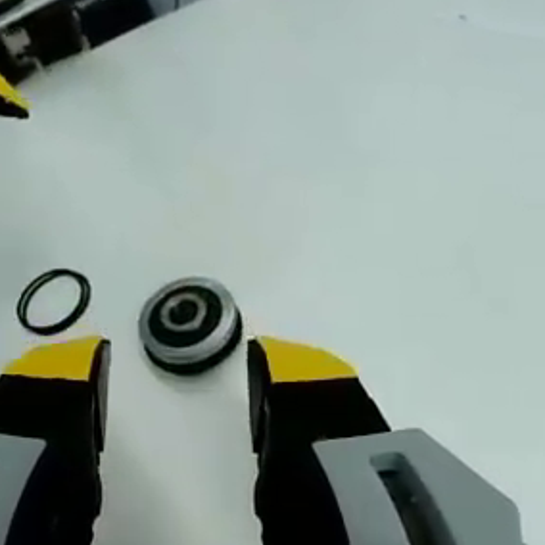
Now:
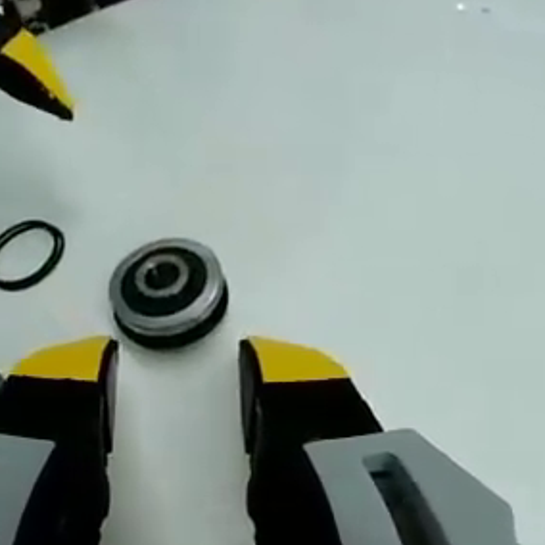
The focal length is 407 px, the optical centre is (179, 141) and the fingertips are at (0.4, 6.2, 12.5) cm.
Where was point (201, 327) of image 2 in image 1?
[219, 354]
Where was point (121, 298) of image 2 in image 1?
[150, 334]
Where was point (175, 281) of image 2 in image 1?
[195, 316]
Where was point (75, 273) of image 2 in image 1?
[103, 314]
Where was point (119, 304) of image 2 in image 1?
[148, 339]
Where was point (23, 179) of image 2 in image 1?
[41, 227]
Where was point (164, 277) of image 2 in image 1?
[185, 313]
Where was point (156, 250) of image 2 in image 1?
[176, 289]
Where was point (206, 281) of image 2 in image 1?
[221, 313]
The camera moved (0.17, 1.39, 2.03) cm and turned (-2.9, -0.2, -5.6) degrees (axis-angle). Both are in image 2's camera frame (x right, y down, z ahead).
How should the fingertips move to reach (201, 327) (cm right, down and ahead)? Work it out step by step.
Same point in image 1: (219, 354)
Lens distortion: too large to triangulate
Depth by eye ≈ 12.8 cm
Right of the camera ≈ 0.7 cm
Down from the camera ≈ 6.3 cm
From the fingertips = (right, down, depth) − fingertips = (0.7, 6.3, 12.8) − (0.4, 6.2, 12.5) = (0.3, 0.1, 0.3) cm
Between the fingers? yes
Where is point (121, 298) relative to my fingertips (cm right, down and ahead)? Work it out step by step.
Same point in image 1: (150, 334)
Lens distortion: too large to triangulate
Depth by eye ≈ 13.7 cm
Right of the camera ≈ -2.1 cm
Down from the camera ≈ 5.6 cm
From the fingertips = (right, down, depth) − fingertips = (-2.1, 5.6, 13.7) − (0.4, 6.2, 12.5) = (-2.5, -0.6, 1.2) cm
Between the fingers? maybe
